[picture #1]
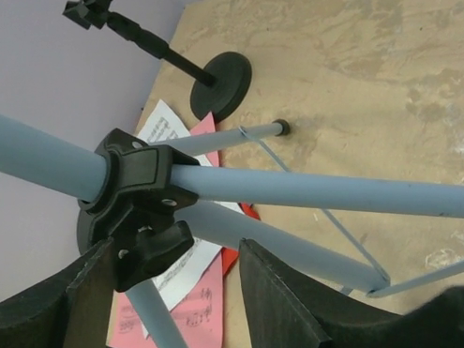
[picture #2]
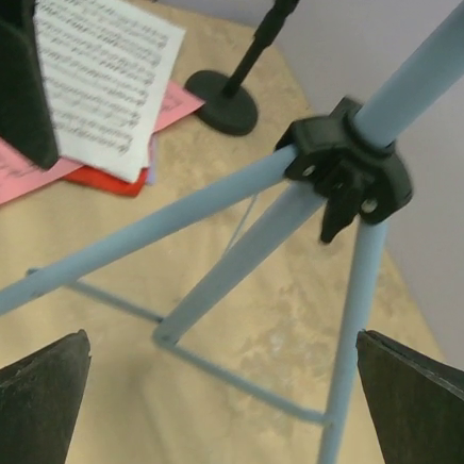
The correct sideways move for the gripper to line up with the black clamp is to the right.
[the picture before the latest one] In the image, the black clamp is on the left.
